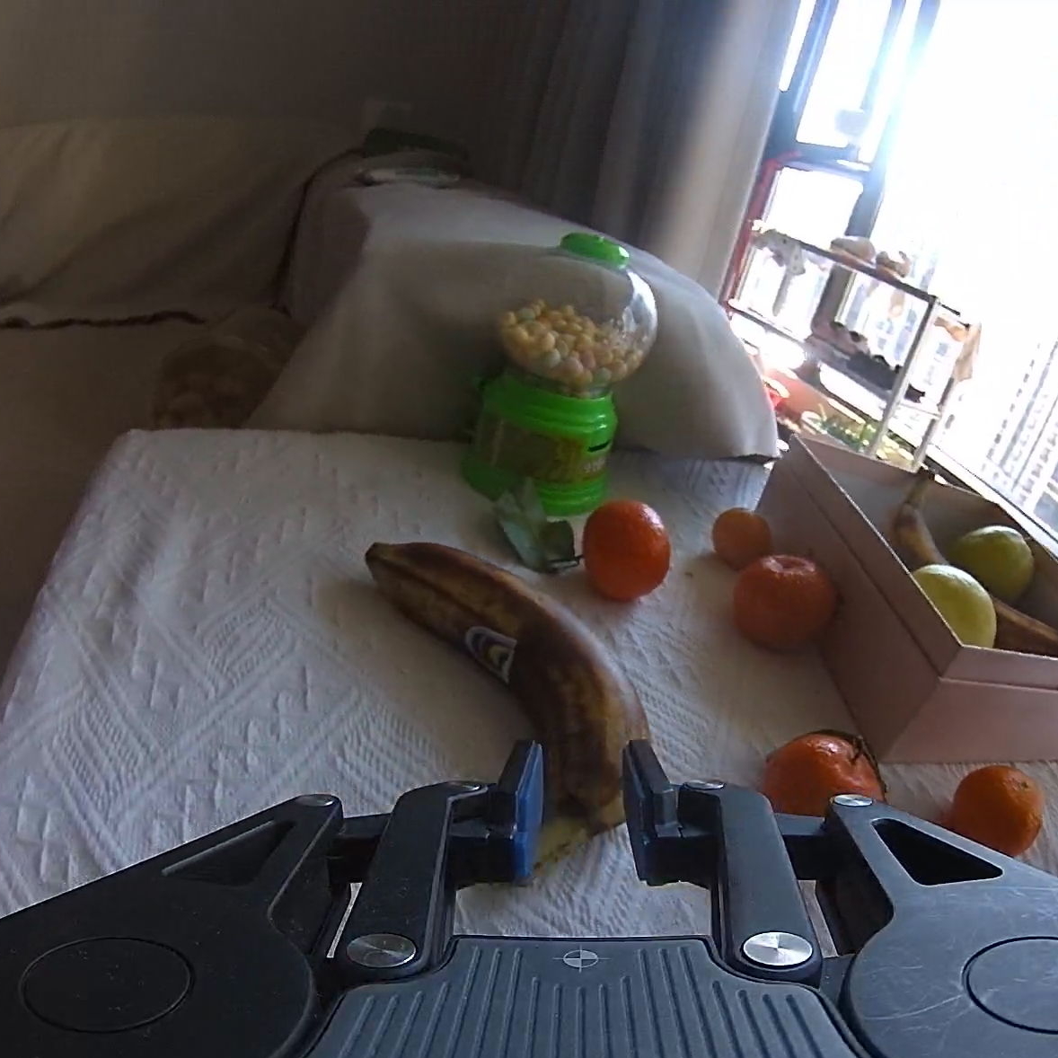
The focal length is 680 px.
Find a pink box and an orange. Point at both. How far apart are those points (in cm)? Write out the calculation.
Pink box: at (922, 695), depth ≈ 24.5 cm
Orange: at (622, 545), depth ≈ 29.5 cm
Difference in the image plane ≈ 13.5 cm
Depth difference = 29.5 - 24.5 = 5.0 cm
Distance = sqrt(difference in the image plane^2 + depth difference^2) = sqrt(13.5^2 + 5.0^2) = 14.4 cm
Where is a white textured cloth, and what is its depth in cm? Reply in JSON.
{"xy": [208, 663], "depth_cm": 21.5}
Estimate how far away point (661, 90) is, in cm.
48.5
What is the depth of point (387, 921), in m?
0.066
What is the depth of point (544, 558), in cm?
32.1
